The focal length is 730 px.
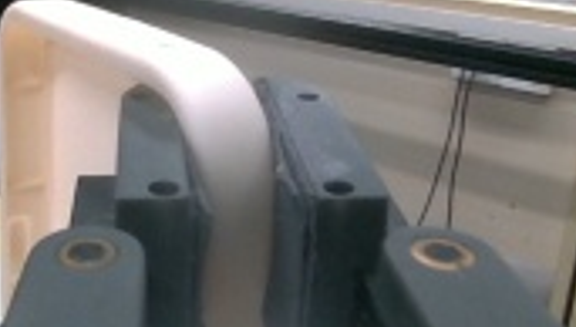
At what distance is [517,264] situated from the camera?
1.519 meters

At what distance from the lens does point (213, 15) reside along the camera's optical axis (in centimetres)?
125.9

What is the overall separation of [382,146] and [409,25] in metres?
0.436

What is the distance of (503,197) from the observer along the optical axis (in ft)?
4.882

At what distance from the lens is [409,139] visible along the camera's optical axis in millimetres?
1538

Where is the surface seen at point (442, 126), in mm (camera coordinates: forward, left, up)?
(1494, -291, 76)

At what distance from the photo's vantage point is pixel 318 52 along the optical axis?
1.581 m

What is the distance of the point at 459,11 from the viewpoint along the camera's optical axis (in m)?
1.418

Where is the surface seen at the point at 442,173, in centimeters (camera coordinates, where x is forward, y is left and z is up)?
(152.3, -29.4, -1.5)

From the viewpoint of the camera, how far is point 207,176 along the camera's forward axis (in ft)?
0.296

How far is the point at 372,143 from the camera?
158.1cm

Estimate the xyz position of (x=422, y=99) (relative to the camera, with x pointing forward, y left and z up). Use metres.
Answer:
(1.493, -0.255, 0.129)

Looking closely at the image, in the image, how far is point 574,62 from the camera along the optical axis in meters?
1.001
